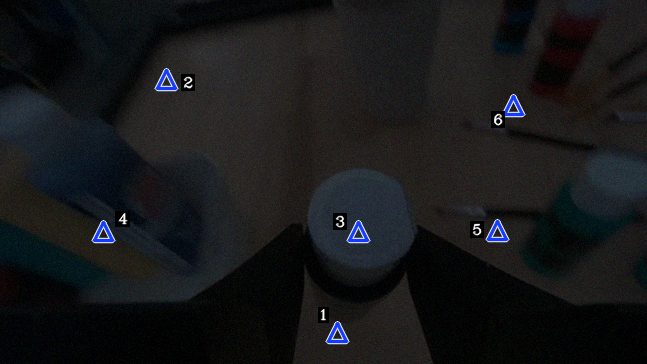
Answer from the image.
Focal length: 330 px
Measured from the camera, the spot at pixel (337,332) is 0.227 meters away.
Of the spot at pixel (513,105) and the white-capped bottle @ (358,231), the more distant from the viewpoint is the spot at pixel (513,105).
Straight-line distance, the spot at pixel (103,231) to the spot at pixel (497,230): 0.286 meters.
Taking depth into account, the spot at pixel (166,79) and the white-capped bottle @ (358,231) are 0.478 meters apart.
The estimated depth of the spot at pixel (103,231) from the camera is 0.228 meters.
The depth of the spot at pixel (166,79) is 0.464 meters.
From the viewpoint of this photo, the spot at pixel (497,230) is 0.246 meters away.
